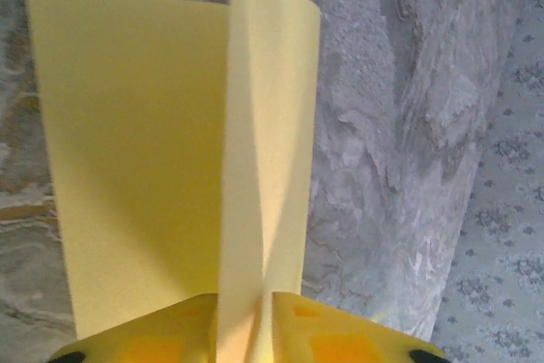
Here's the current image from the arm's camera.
The paper at (x=148, y=151) — how far ahead of the fingertips along the approach axis? Report lengths in inches.
approx. 0.5 inches
Give me the in-plane correction for aiming the gripper at the paper at (x=148, y=151). Report lengths in inches.
0.9 inches left, 1.5 inches up
